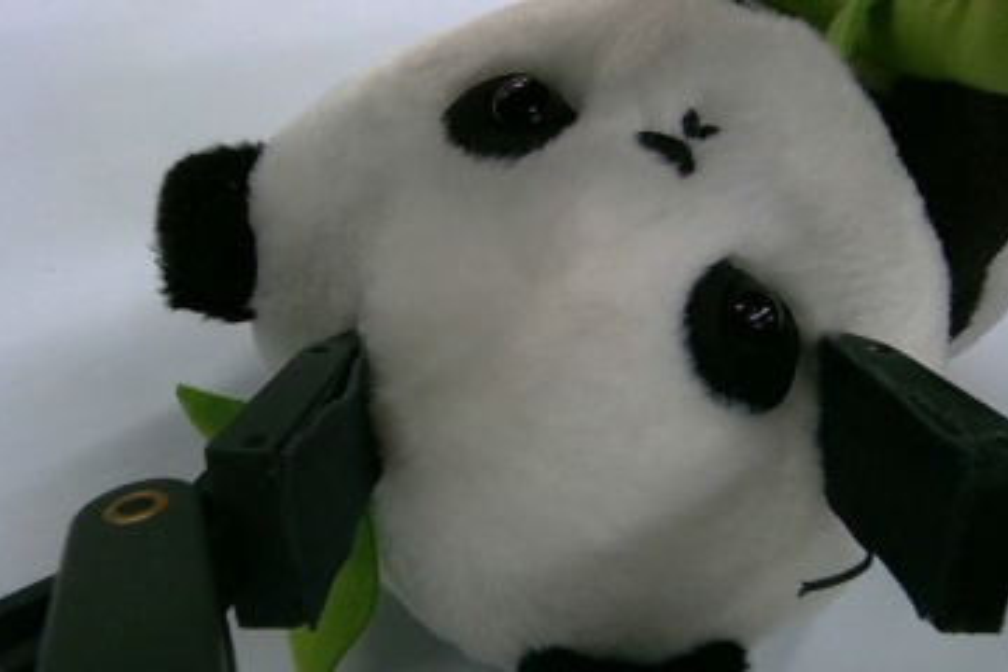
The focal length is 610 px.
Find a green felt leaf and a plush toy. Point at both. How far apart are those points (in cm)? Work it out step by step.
Green felt leaf: at (351, 603), depth ≈ 9.8 cm
Plush toy: at (592, 205), depth ≈ 8.9 cm
Gap in the image plane ≈ 7.3 cm
Depth gap = 9.8 - 8.9 = 0.9 cm
Distance = √(gap in the image plane² + depth gap²) = √(7.3² + 0.9²) = 7.4 cm
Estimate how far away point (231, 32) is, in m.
0.24
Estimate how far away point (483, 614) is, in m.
0.09
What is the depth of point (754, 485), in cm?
8.2
